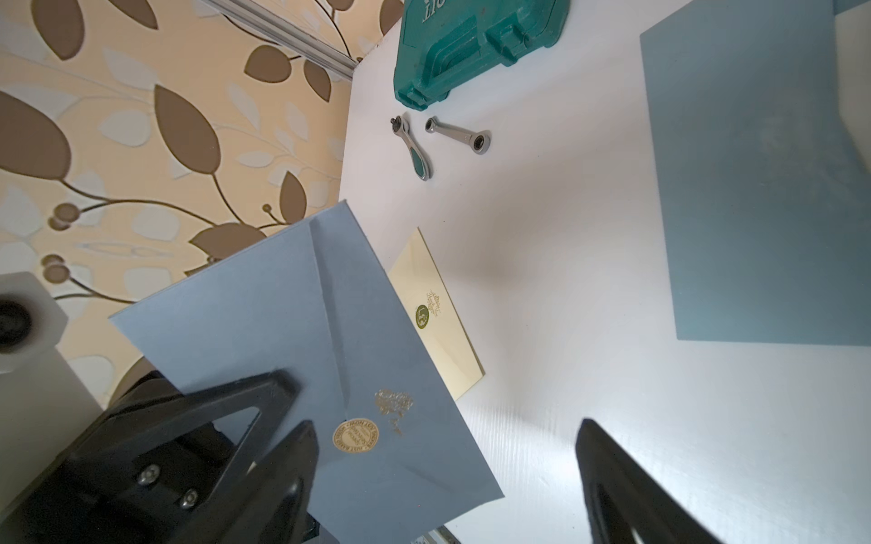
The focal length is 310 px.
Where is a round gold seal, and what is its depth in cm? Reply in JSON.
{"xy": [355, 437], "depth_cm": 17.2}
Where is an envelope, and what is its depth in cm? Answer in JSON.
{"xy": [415, 278], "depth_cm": 43.3}
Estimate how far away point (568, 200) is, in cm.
26.5
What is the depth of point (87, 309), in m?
0.508
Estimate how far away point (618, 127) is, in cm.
24.0
